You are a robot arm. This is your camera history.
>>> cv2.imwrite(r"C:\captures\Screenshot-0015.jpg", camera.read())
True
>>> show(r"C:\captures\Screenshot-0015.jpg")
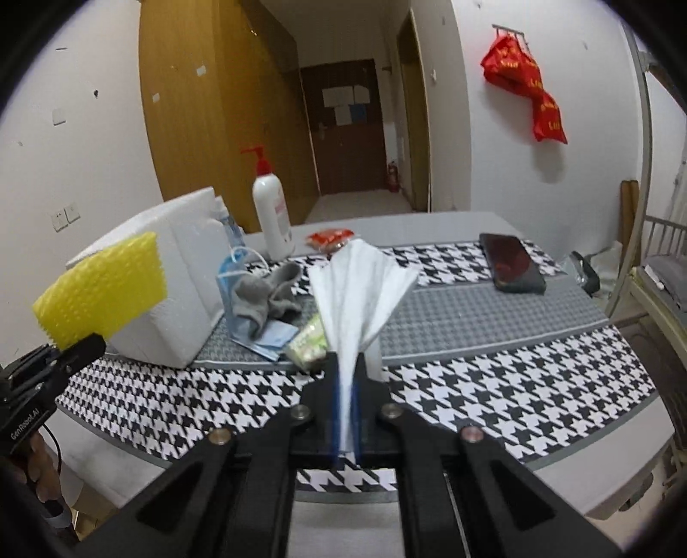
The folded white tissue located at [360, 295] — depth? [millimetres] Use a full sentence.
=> The picture puts the folded white tissue located at [360, 295] at a depth of 131 mm.
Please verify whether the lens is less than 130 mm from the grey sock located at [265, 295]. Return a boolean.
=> false
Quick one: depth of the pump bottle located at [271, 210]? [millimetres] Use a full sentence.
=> The distance between the camera and the pump bottle located at [271, 210] comes out to 397 mm.
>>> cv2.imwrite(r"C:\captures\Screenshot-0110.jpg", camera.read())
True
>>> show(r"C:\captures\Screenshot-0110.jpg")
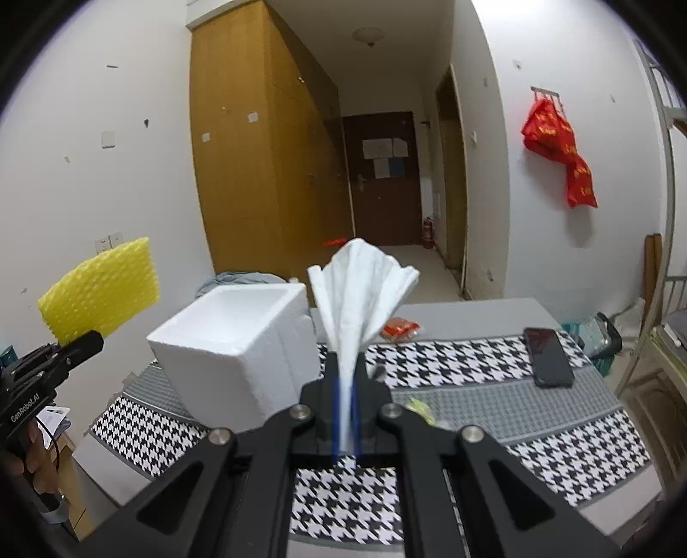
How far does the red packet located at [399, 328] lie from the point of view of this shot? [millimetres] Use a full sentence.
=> From where the picture was taken, the red packet located at [399, 328] is about 493 mm away.
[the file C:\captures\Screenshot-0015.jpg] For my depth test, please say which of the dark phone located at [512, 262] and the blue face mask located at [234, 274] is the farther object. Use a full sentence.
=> Checking the dark phone located at [512, 262] against the blue face mask located at [234, 274], the farther from the camera turns out to be the dark phone.
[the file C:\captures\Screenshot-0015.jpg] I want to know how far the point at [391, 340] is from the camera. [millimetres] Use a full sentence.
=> Looking through the camera, the point at [391, 340] is about 261 mm away.
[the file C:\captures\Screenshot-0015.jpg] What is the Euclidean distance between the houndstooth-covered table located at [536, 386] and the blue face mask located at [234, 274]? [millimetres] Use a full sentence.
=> The estimated distance from the blue face mask located at [234, 274] to the houndstooth-covered table located at [536, 386] is 310 mm.
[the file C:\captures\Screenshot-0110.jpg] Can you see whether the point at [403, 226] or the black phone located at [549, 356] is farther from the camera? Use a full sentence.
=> Between the point at [403, 226] and the black phone located at [549, 356], the greater distance from the camera belongs to the point at [403, 226].
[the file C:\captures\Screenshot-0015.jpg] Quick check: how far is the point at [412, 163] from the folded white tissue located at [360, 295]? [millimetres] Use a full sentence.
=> The point at [412, 163] and the folded white tissue located at [360, 295] sit about 2859 mm from each other.
